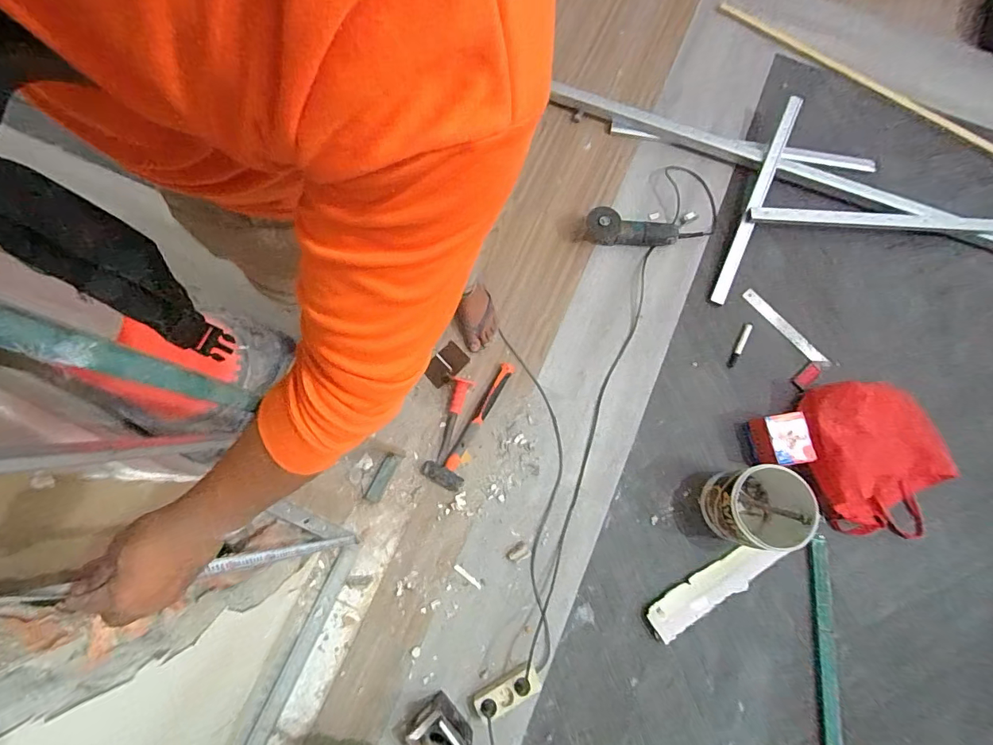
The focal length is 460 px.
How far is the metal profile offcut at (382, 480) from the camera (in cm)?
118.2
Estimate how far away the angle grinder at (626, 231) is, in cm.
132.8
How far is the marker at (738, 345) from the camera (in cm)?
127.4
